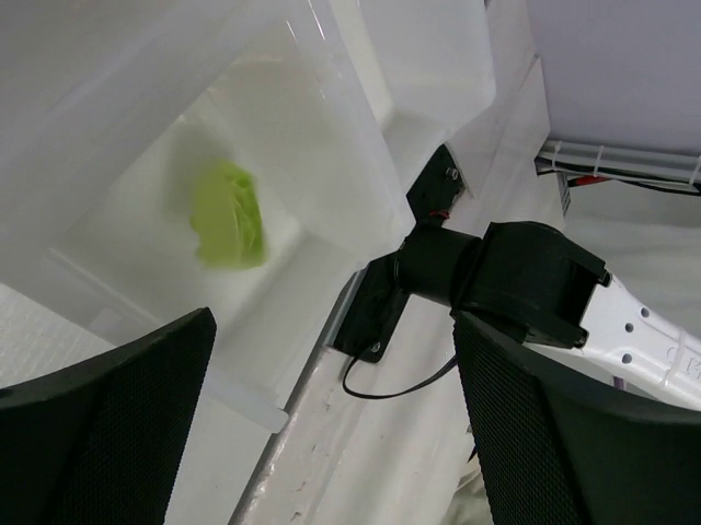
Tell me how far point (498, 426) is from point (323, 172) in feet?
0.460

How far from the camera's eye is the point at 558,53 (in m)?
0.469

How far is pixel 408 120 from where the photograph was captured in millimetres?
311

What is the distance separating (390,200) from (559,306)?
0.145 meters

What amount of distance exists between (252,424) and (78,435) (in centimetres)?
23.8

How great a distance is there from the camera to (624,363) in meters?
0.280

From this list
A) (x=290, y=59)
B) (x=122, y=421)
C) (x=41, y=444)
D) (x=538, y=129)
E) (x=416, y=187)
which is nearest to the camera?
(x=41, y=444)

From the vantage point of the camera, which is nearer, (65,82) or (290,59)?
(65,82)

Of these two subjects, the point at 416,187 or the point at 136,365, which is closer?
the point at 136,365

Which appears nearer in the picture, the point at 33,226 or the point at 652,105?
the point at 33,226

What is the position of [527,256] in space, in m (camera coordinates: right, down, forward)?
(0.117, -0.006, 0.280)

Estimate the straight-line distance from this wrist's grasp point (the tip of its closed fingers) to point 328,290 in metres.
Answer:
0.109

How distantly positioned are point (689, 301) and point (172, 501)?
1.407m

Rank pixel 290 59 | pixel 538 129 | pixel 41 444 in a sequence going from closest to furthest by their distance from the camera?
pixel 41 444 < pixel 290 59 < pixel 538 129

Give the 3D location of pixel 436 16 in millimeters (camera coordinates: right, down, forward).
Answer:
(49, -139, 238)

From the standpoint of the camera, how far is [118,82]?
106 mm

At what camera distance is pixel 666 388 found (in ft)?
0.922

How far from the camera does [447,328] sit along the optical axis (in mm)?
547

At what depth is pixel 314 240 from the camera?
0.274 metres

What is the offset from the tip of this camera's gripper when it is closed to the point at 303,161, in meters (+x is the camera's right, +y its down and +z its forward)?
(-0.016, -0.068, 0.058)

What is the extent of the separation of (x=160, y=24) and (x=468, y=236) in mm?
271

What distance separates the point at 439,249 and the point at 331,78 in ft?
0.653

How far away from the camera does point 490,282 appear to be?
28.6 cm

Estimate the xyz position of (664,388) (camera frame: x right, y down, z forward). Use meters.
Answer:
(0.209, 0.082, 0.281)

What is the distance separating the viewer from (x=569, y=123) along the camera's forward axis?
570 mm

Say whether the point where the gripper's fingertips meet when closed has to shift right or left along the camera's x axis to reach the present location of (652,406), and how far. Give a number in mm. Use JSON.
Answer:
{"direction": "right", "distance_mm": 58}

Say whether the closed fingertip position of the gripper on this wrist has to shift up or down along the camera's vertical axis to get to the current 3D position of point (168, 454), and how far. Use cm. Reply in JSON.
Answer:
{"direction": "down", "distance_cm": 3.3}
